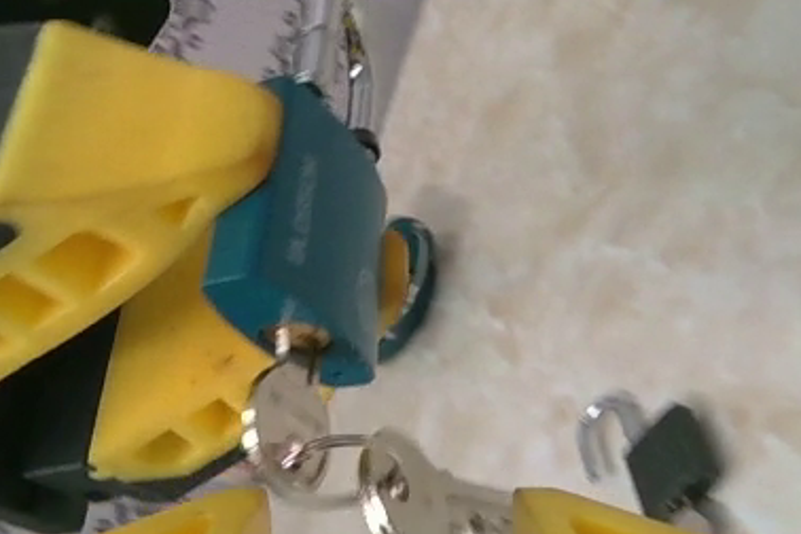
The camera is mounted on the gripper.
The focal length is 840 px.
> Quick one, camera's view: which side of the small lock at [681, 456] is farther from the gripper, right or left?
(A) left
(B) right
(B)
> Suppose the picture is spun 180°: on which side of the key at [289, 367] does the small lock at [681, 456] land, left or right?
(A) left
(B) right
(A)
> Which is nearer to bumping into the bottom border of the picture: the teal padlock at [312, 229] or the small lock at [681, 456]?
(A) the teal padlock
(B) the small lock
(B)
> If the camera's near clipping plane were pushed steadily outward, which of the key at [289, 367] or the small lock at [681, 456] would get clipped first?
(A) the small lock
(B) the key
(B)
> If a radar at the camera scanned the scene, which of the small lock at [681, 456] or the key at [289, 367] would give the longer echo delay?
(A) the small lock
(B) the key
(A)
